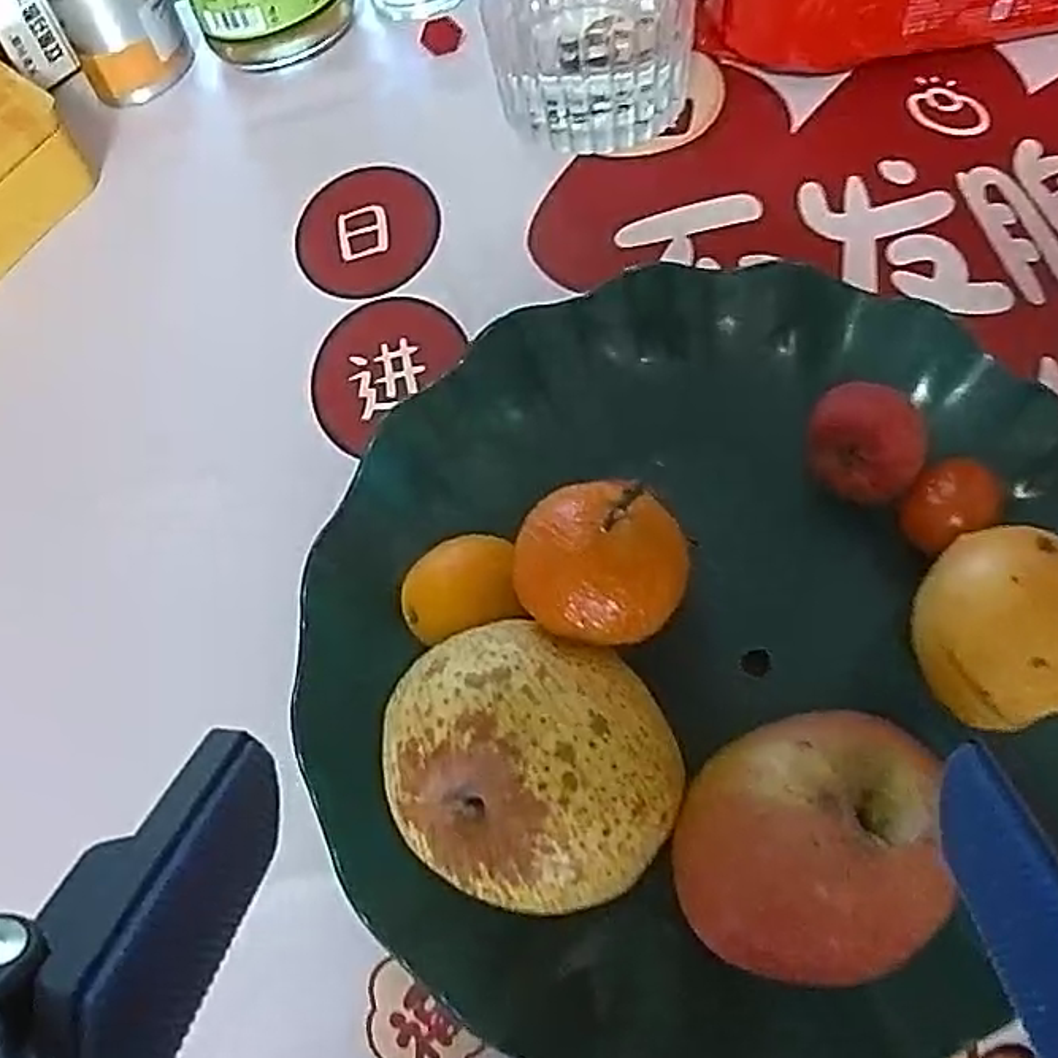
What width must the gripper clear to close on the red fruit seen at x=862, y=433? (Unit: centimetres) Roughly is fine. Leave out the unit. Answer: 3
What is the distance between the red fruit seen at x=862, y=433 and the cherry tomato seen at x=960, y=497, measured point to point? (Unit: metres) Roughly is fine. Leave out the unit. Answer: 0.03
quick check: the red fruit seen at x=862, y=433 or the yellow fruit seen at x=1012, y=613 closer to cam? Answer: yellow fruit
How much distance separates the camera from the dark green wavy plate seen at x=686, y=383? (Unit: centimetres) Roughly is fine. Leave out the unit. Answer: 30
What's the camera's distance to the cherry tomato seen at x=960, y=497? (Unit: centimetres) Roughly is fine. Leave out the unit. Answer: 26
